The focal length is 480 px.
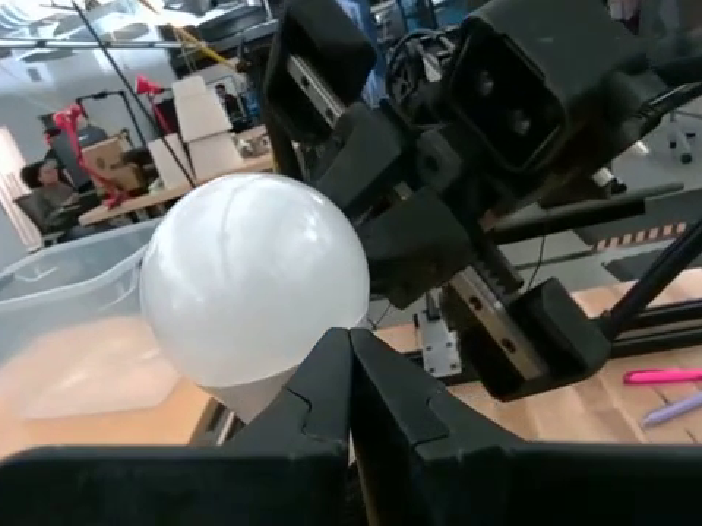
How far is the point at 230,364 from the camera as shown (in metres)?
0.126

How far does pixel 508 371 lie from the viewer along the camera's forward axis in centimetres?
21.5

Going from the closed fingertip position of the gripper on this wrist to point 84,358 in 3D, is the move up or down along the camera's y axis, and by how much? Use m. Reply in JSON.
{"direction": "down", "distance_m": 0.147}

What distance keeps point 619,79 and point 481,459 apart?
0.161 meters

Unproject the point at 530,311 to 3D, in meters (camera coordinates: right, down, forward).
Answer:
(0.071, 0.020, 0.196)

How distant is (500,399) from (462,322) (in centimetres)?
3.8

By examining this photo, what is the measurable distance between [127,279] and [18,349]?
26.1cm

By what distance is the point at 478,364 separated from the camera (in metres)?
0.226

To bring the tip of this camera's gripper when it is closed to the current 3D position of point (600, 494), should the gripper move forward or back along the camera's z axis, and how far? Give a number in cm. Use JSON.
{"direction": "back", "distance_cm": 7.2}

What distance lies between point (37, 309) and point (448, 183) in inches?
30.53

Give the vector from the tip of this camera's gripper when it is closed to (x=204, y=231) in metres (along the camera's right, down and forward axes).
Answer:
(-0.042, -0.029, 0.021)

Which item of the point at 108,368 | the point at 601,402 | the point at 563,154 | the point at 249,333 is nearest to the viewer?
the point at 249,333

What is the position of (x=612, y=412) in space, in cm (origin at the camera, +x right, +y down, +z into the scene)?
(30.7, 17.7, 58.1)

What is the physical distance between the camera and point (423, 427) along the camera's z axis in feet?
0.208

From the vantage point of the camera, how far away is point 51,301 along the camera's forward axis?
724 mm

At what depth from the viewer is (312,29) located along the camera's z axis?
20.9 cm

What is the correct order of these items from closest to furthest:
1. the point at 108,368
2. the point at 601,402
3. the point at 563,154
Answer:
1. the point at 563,154
2. the point at 601,402
3. the point at 108,368

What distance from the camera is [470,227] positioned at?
0.204 m

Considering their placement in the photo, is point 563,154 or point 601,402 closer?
point 563,154

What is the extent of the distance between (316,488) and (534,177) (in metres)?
0.182

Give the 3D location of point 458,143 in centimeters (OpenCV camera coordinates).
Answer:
(4.4, -4.9, 20.2)

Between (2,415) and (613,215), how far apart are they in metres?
1.343

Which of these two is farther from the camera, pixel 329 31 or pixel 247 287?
pixel 329 31

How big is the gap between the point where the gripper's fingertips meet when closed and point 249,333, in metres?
0.032

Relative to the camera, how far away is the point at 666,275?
627 mm

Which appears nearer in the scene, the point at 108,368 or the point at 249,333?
the point at 249,333

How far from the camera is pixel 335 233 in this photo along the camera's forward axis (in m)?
0.141
